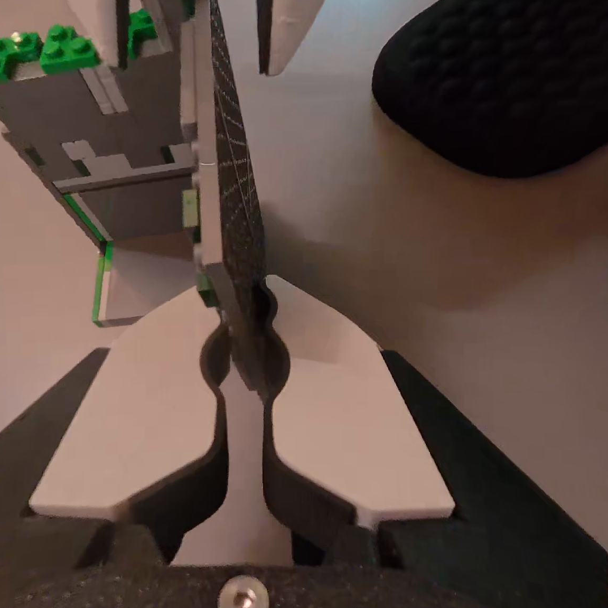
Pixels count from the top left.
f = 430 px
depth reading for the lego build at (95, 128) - 0.133 meters
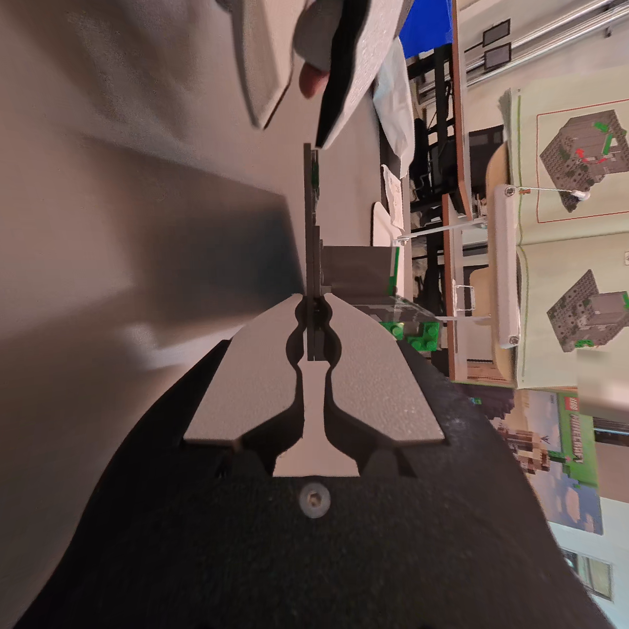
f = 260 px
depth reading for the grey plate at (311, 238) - 0.119 meters
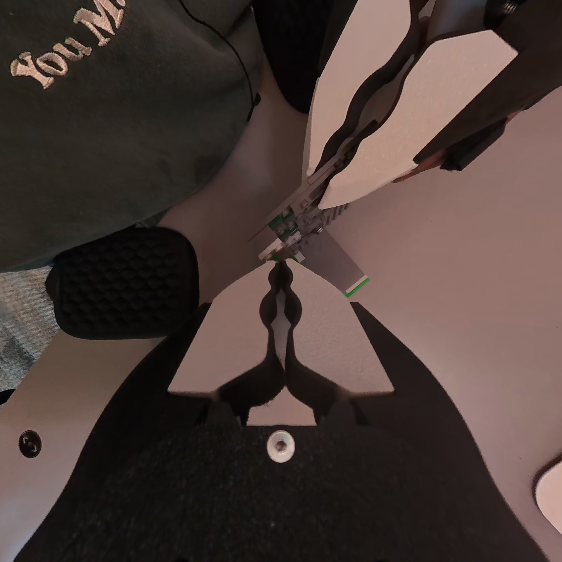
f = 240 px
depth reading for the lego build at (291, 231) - 0.161 meters
